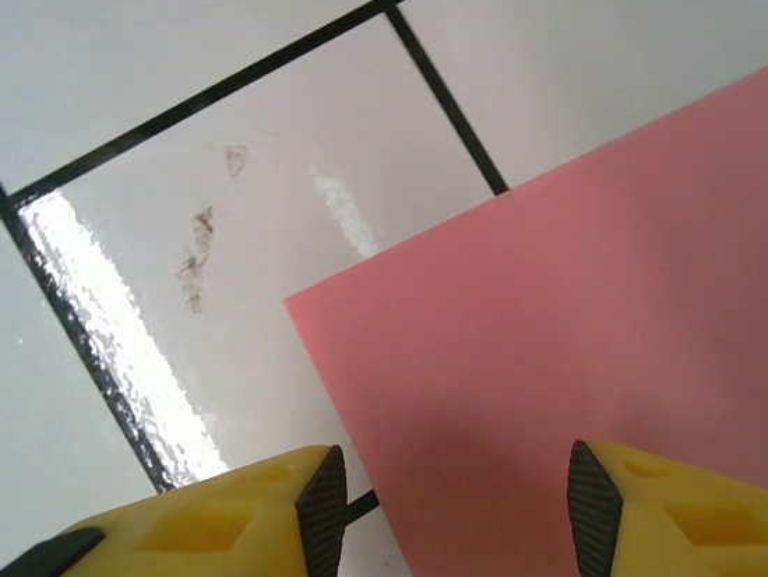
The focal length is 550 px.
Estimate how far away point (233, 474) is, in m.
0.079
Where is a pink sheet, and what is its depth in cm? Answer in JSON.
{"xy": [677, 295], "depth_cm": 13.3}
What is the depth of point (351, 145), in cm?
13.0
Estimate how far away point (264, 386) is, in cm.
12.5
